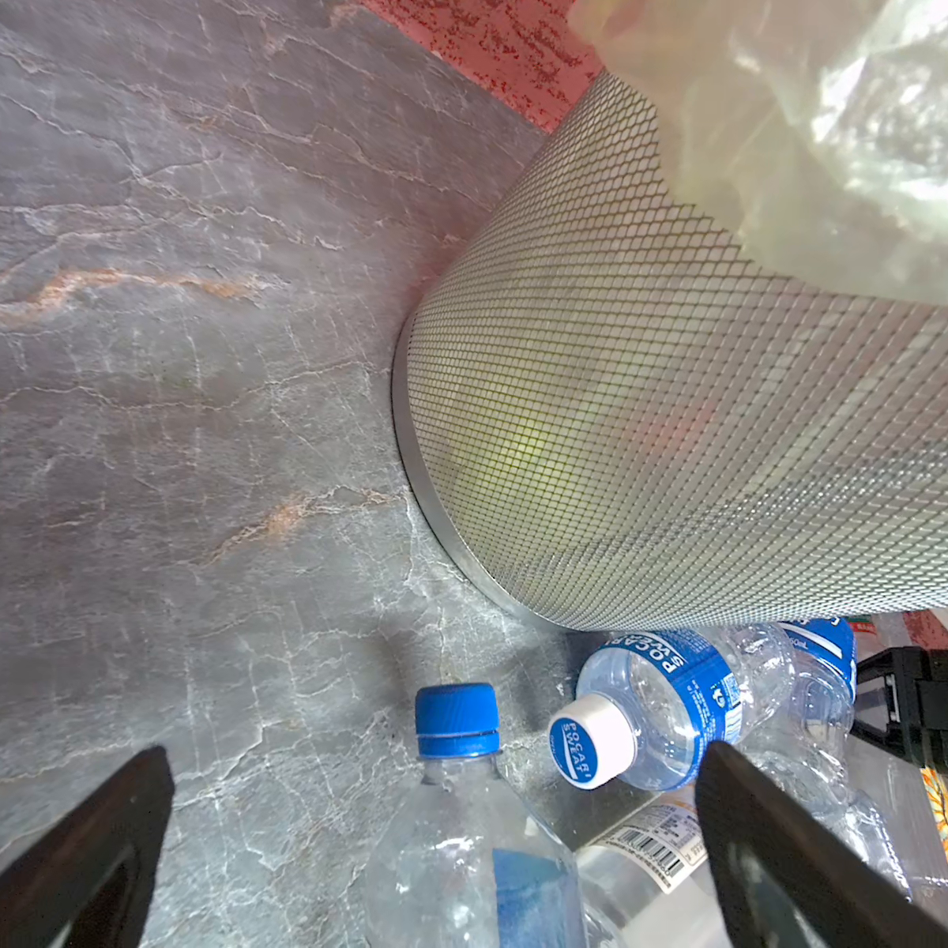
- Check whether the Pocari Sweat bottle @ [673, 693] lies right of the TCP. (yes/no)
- yes
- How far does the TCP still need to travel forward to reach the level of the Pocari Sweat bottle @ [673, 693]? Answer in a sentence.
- Along where the gripper points, the separation between its tips and the Pocari Sweat bottle @ [673, 693] is 105 millimeters.
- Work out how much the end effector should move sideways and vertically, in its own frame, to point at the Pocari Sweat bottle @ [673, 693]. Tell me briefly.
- Move the gripper 107 millimeters right and 98 millimeters down.
